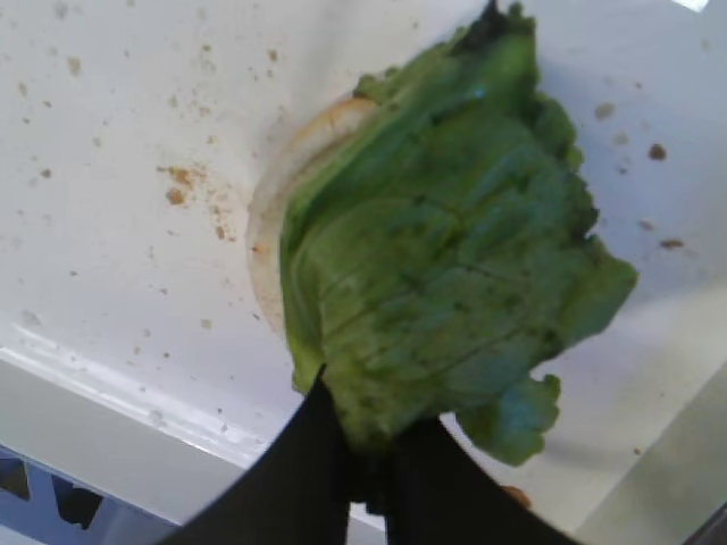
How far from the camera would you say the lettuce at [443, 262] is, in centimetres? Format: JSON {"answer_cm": 9.5}
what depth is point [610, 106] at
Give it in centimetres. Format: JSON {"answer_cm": 13.5}
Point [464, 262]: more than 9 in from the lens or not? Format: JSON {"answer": false}
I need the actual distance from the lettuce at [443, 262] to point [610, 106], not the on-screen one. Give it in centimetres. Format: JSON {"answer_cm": 7.1}
